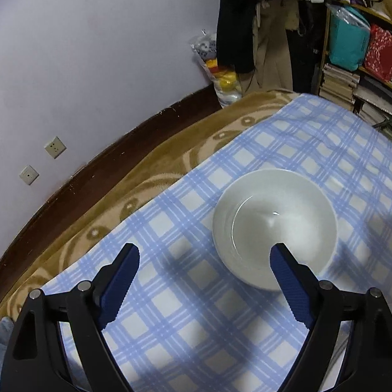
estimated depth of the blue checked tablecloth at (195,328) (cm): 18.7
estimated depth of the spot at pixel (117,51) (cm): 64.1
estimated depth of the brown patterned blanket at (132,190) (cm): 33.3
estimated depth of the plain white bowl at (275,231) (cm): 23.3
estimated depth of the spot at pixel (301,253) (cm): 20.8
estimated depth of the spot at pixel (102,102) (cm): 77.2
true distance the brown patterned blanket at (132,190) to the blue checked tablecloth at (195,328) (cm): 24.5
